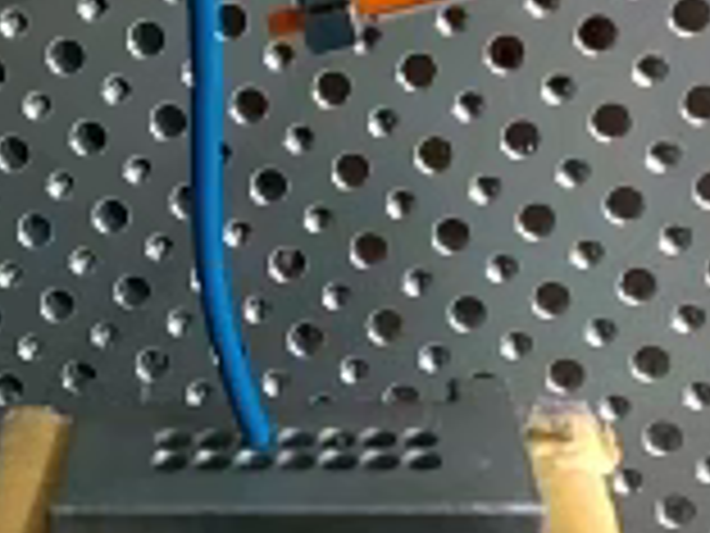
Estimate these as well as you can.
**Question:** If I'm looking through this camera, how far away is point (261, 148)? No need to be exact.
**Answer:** That's 0.32 m.

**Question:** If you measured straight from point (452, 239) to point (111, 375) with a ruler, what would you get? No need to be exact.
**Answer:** Just about 0.09 m.

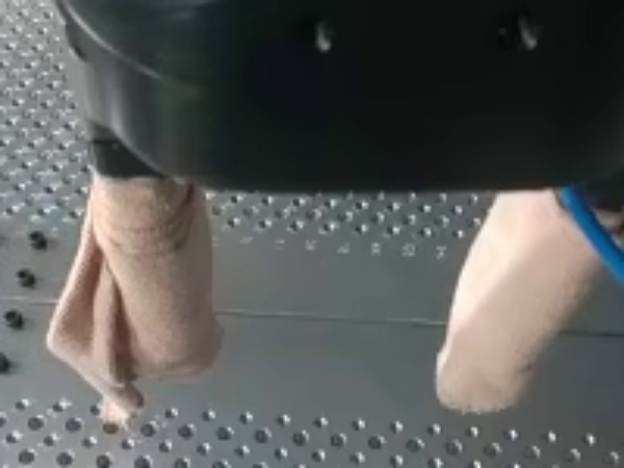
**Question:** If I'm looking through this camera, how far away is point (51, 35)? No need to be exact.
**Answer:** That's 0.71 m.

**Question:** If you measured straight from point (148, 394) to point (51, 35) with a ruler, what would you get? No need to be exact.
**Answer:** Just about 0.33 m.

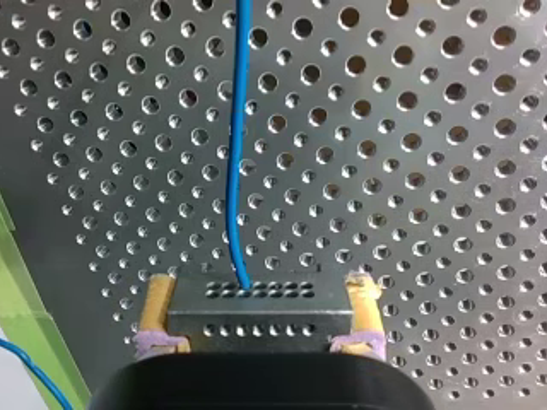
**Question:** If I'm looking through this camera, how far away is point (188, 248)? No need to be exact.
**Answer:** That's 0.29 m.

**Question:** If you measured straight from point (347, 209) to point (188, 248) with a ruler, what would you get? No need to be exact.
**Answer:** Just about 0.09 m.

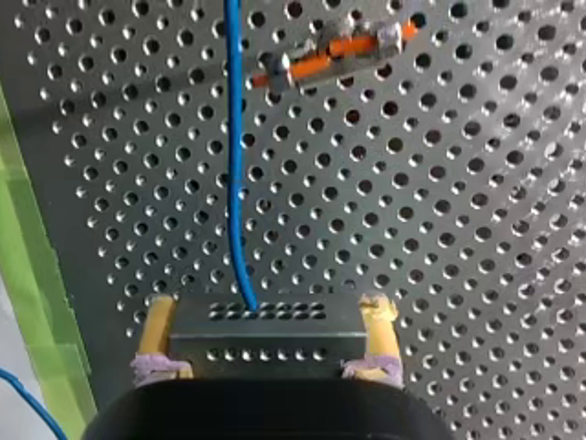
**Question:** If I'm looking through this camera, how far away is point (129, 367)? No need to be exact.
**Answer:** That's 0.38 m.

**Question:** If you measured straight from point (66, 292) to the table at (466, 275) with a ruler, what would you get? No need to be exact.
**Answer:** Just about 0.26 m.

